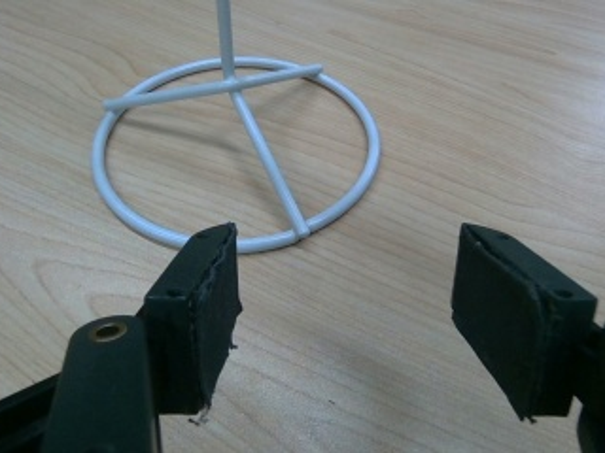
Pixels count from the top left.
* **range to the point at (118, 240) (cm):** 16.5
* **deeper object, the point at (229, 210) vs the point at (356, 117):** point at (356, 117)
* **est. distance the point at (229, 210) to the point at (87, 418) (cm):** 13.1
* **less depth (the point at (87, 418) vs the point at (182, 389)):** point at (87, 418)
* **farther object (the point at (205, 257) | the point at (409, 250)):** point at (409, 250)
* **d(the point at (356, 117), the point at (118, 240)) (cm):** 13.2
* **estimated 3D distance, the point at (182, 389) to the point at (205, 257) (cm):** 2.5
